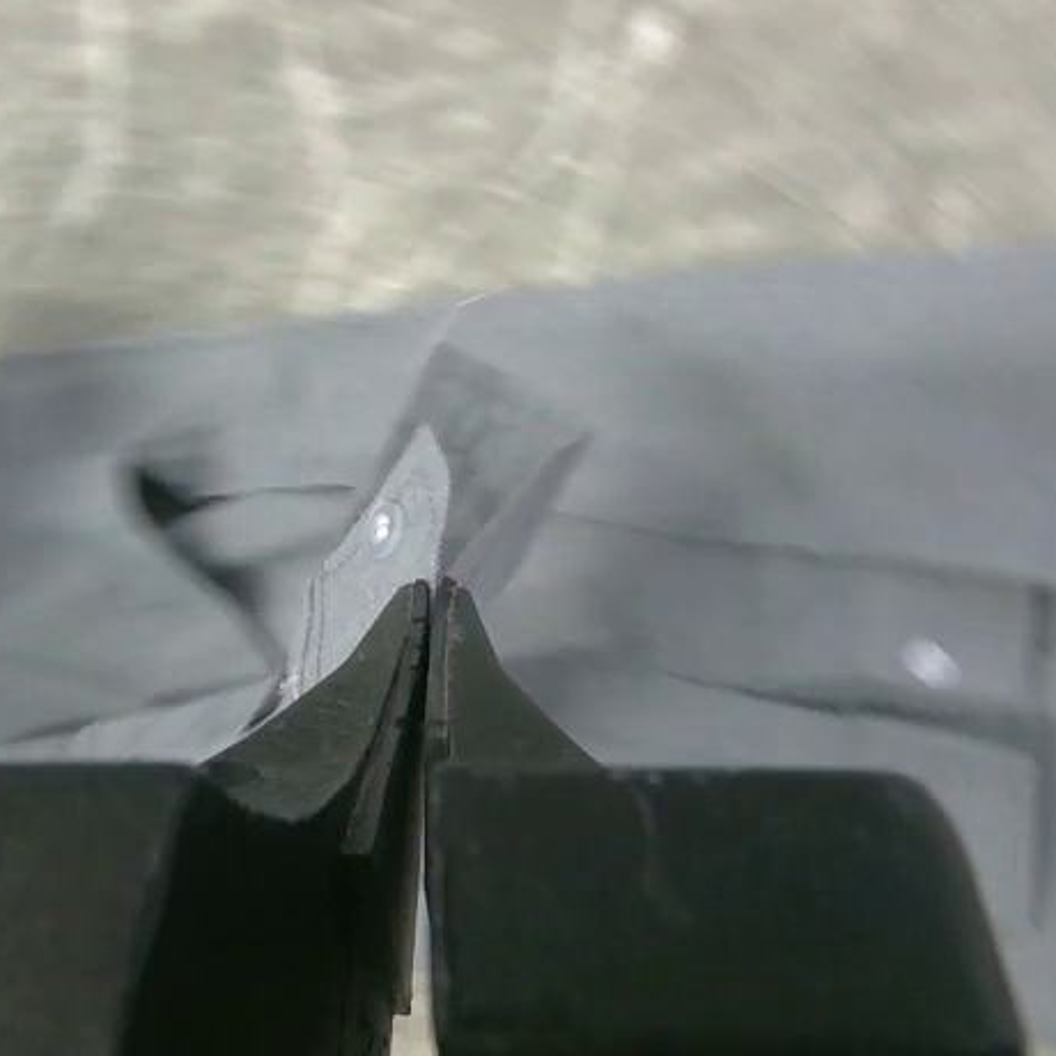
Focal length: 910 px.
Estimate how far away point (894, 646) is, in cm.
28.6
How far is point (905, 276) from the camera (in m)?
0.296
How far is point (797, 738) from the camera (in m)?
0.294
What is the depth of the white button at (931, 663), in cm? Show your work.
True size ≈ 1.8 cm
Edges: (910, 642), (952, 684)
Size in pixels = √((952 − 910)² + (684 − 642)²) = 59 px
Distance = focal length × true size ÷ size in pixels = 910 × 1.8 ÷ 59 = 27.8 cm
